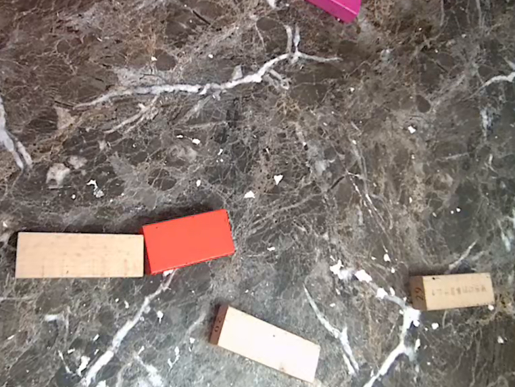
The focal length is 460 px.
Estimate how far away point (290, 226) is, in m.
0.345
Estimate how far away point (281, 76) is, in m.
0.371
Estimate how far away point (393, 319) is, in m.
0.361
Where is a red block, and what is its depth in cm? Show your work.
Location: (185, 241)
Edge pixels: (145, 250), (231, 232)
Apparent size = √((231 - 145)² + (250 - 232)²) = 88 px
True size ≈ 6.0 cm
Distance = focal length · true size / apparent size = 460 · 6.0 / 88 = 31.4 cm
